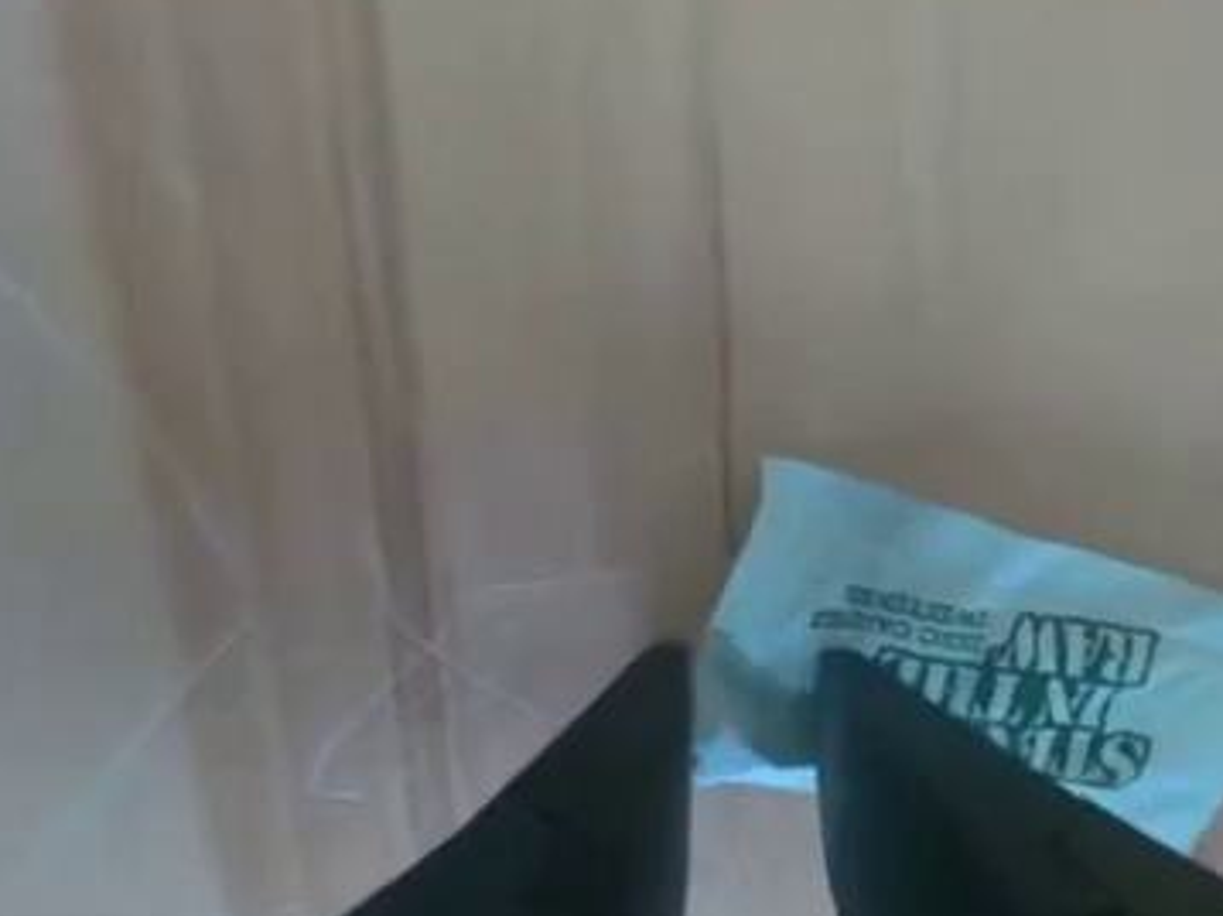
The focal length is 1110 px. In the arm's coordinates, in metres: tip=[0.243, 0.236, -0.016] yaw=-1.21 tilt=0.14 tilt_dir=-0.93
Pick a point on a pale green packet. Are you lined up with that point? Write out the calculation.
Pale green packet: pixel (1132, 675)
Where the gripper would land: (750, 703)
Gap right in the picture ≈ 0.030 m
Gap up in the picture ≈ 0.009 m
Picture right, in the arm's axes = (cos(yaw), sin(yaw)) = (cos(-1.21), sin(-1.21)) = (0.353, -0.936)
Picture up, in the arm's axes = (-sin(yaw), cos(yaw)) = (0.936, 0.353)
Move = gap right × picture right + gap up × picture up = 0.030 × (0.353, -0.936) + 0.009 × (0.936, 0.353) = (0.019, -0.025) m
Target = tip + move = (0.243, 0.236) + (0.019, -0.025) = (0.262, 0.211) m
Distance to move = √(0.019² + (-0.025)²) = 0.031 m
Lined up (within 0.02 m)? 0.031 ≥ 0.02, so no
